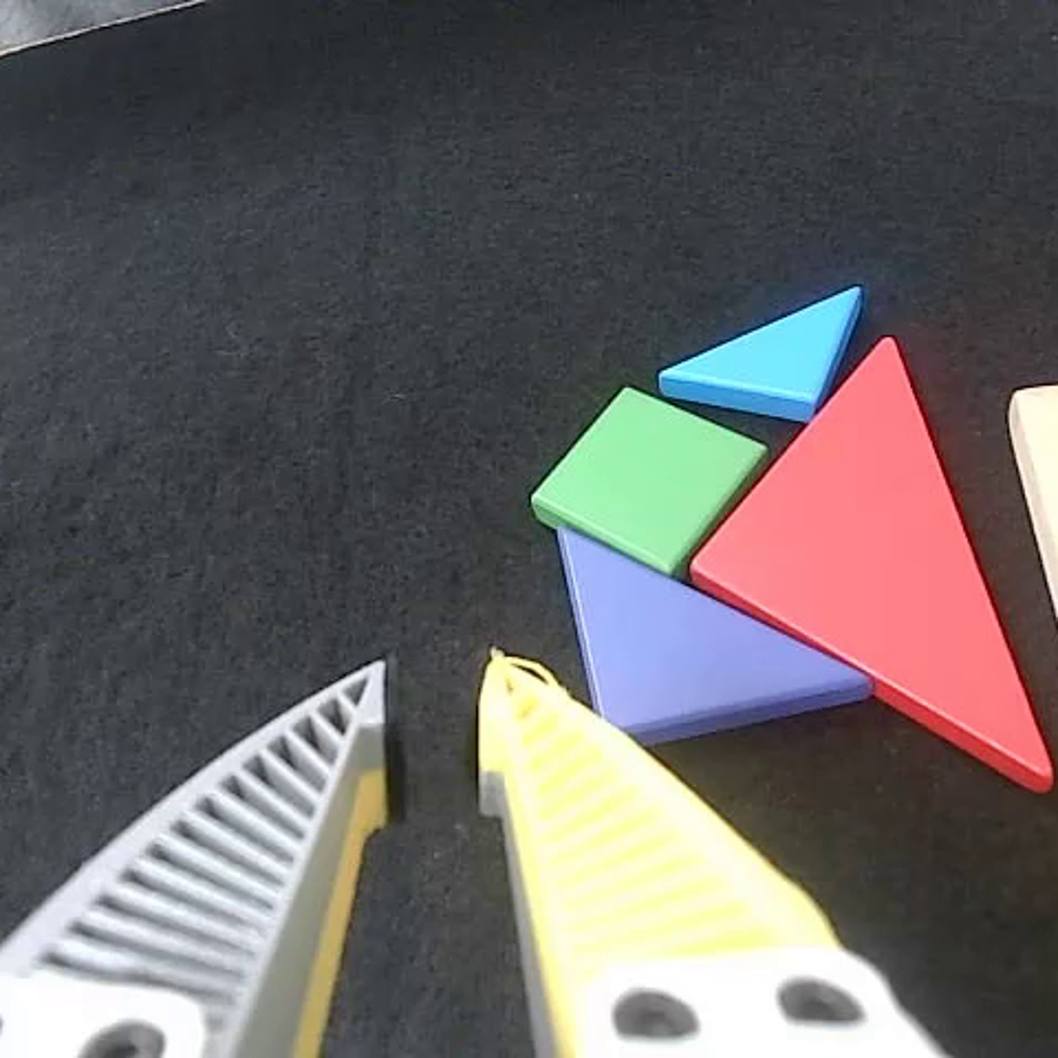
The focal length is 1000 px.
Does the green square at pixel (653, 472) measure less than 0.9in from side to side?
no
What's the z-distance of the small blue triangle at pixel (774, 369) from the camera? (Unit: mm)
Measured from the camera, the small blue triangle at pixel (774, 369) is 214mm away.
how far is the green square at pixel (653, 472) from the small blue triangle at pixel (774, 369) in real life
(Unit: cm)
The green square at pixel (653, 472) lies at a distance from the small blue triangle at pixel (774, 369) of about 3.7cm.
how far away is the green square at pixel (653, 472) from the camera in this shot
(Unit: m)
Relative to the camera, the green square at pixel (653, 472) sits at a depth of 0.204m.
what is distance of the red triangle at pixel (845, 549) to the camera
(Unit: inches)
From the viewpoint of this photo, the red triangle at pixel (845, 549) is 7.4in away.
